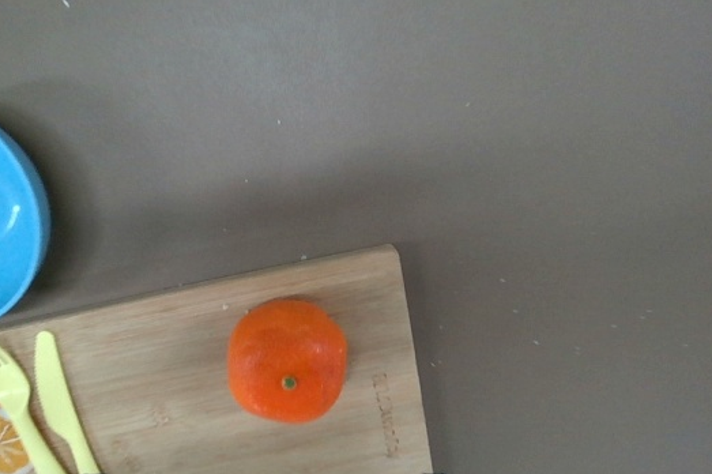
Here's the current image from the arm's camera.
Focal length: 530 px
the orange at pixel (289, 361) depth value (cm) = 29.3
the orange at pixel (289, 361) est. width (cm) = 6.8
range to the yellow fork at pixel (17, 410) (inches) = 13.7
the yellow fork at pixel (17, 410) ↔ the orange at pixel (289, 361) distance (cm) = 19.6
